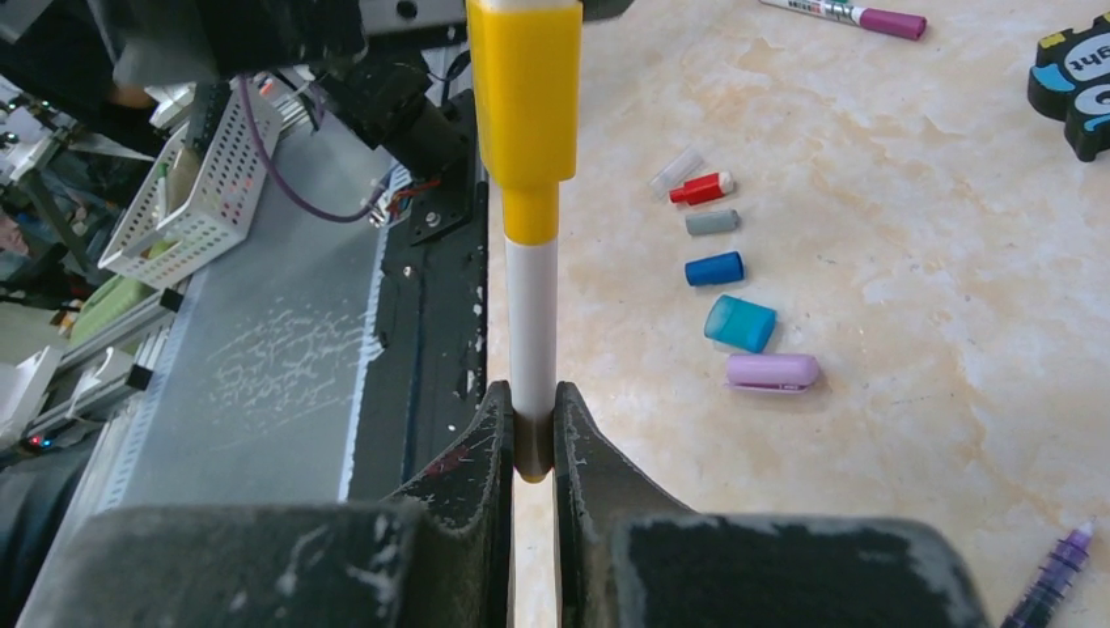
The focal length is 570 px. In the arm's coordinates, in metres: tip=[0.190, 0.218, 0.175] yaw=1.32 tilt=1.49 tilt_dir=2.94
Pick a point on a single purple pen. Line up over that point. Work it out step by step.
Single purple pen: pixel (1054, 581)
Going straight down, the gripper lands at: (719, 533)
Gap right in the picture ≈ 0.116 m
Gap up in the picture ≈ -0.033 m
Picture right, in the arm's axes = (cos(yaw), sin(yaw)) = (cos(1.32), sin(1.32)) = (0.248, 0.969)
Picture up, in the arm's axes = (-sin(yaw), cos(yaw)) = (-0.969, 0.248)
Move = gap right × picture right + gap up × picture up = 0.116 × (0.248, 0.969) + (-0.033) × (-0.969, 0.248) = (0.061, 0.104) m
Target = tip + move = (0.190, 0.218) + (0.061, 0.104) = (0.251, 0.322) m
Length of the move = √(0.061² + 0.104²) = 0.121 m
Already lined up (within 0.02 m)? 0.121 ≥ 0.02, so no
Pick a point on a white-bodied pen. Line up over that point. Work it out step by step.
White-bodied pen: pixel (533, 315)
Going straight down, the gripper lands at: (719, 533)
Gap right in the picture ≈ 0.024 m (measured parallel to the ground, though from here the point appears left of the landing spot)
Gap up in the picture ≈ -0.008 m (measured parallel to the ground, though from here the point appears above the landing spot)
Picture right, in the arm's axes = (cos(yaw), sin(yaw)) = (cos(1.32), sin(1.32)) = (0.248, 0.969)
Picture up, in the arm's axes = (-sin(yaw), cos(yaw)) = (-0.969, 0.248)
Move = gap right × picture right + gap up × picture up = 0.024 × (0.248, 0.969) + (-0.008) × (-0.969, 0.248) = (0.014, 0.021) m
Target = tip + move = (0.190, 0.218) + (0.014, 0.021) = (0.204, 0.239) m
Length of the move = √(0.014² + 0.021²) = 0.025 m
Already lined up (within 0.02 m)? 0.025 ≥ 0.02, so no
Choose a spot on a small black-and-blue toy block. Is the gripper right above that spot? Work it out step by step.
Small black-and-blue toy block: pixel (1080, 79)
Going straight down, the gripper lands at: (719, 533)
Gap right in the picture ≈ 0.208 m
Gap up in the picture ≈ 0.171 m
Picture right, in the arm's axes = (cos(yaw), sin(yaw)) = (cos(1.32), sin(1.32)) = (0.248, 0.969)
Picture up, in the arm's axes = (-sin(yaw), cos(yaw)) = (-0.969, 0.248)
Move = gap right × picture right + gap up × picture up = 0.208 × (0.248, 0.969) + 0.171 × (-0.969, 0.248) = (-0.114, 0.244) m
Target = tip + move = (0.190, 0.218) + (-0.114, 0.244) = (0.076, 0.462) m
Length of the move = √((-0.114)² + 0.244²) = 0.269 m
Lined up (within 0.02 m)? 0.269 ≥ 0.02, so no
